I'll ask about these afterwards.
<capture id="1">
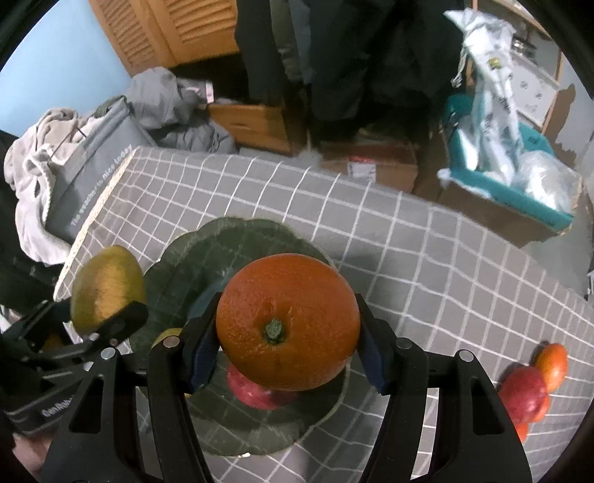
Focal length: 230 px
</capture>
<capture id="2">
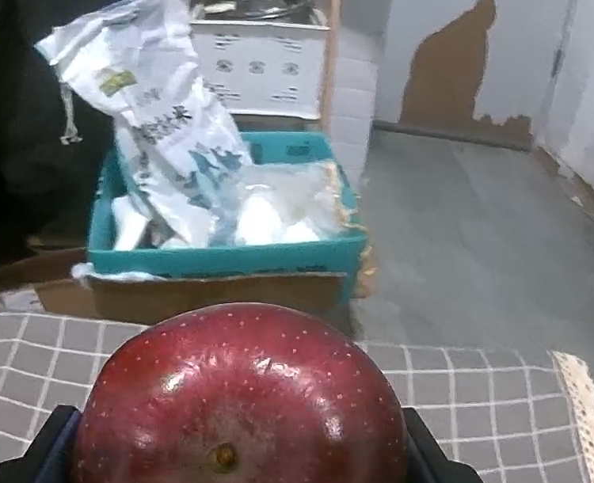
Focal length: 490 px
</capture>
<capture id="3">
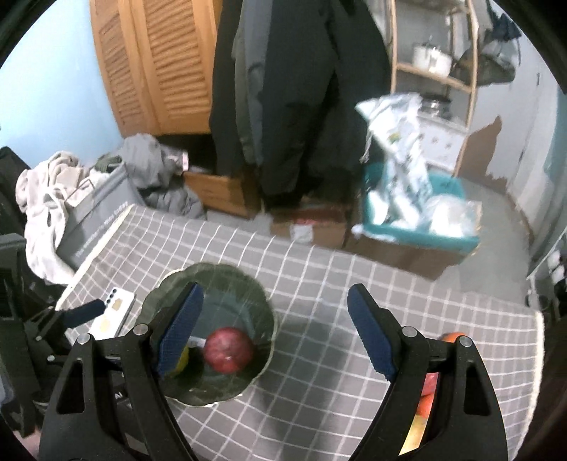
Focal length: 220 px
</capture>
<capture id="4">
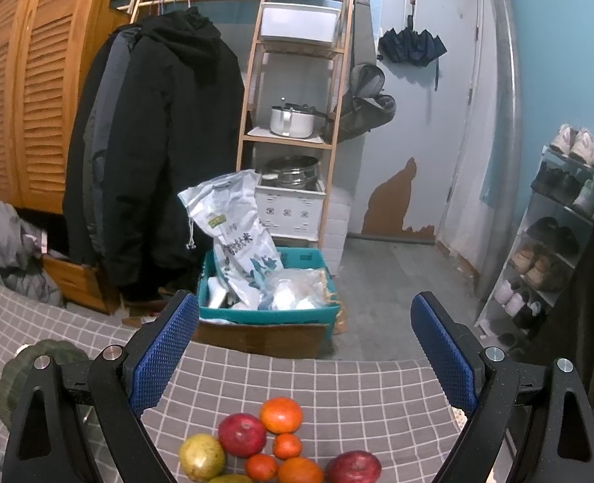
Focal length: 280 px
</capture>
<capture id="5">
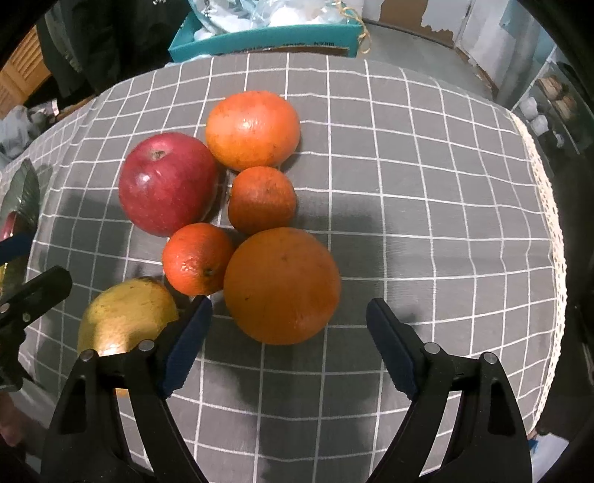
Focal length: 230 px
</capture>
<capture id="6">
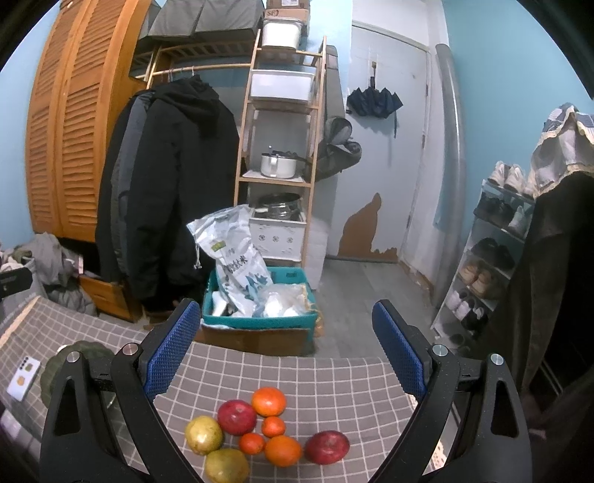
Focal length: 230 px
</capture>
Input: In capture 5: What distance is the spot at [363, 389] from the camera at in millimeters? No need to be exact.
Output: 123 millimeters
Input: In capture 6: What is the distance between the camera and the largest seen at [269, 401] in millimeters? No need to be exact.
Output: 339 millimeters
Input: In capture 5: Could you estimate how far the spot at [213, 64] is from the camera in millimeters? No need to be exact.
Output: 184 millimeters
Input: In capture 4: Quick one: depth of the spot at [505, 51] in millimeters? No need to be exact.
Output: 997 millimeters
